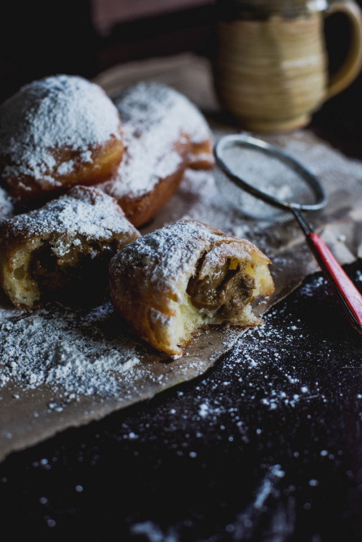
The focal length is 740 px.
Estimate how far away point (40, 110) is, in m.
0.364
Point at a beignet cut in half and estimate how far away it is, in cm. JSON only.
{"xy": [187, 283], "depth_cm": 31.4}
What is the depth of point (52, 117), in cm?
36.2
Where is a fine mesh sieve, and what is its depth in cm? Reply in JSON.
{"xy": [264, 179], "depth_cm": 43.9}
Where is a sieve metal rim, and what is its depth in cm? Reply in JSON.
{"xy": [280, 156], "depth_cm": 44.1}
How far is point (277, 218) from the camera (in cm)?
40.4
